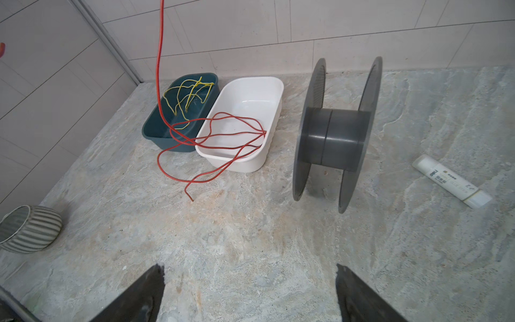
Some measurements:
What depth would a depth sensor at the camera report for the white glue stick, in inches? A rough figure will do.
11
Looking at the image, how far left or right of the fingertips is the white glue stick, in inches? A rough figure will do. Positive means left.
-13
